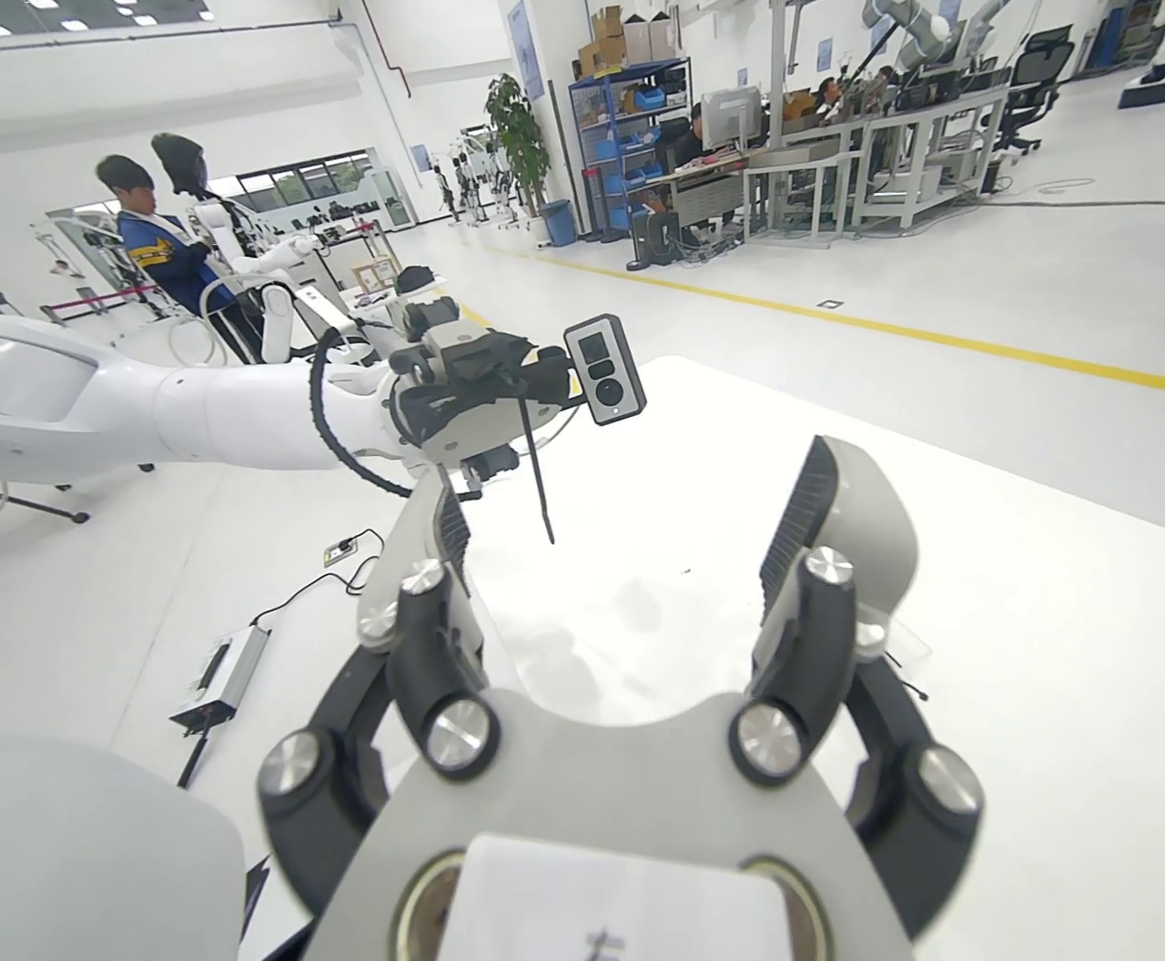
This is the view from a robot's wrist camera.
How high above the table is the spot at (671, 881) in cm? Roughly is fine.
35cm.
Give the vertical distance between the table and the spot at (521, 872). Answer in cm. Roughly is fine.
35cm.
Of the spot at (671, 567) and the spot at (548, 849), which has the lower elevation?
The spot at (671, 567).
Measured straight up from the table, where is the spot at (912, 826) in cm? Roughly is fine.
33cm.
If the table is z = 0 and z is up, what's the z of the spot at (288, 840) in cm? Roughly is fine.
35cm.
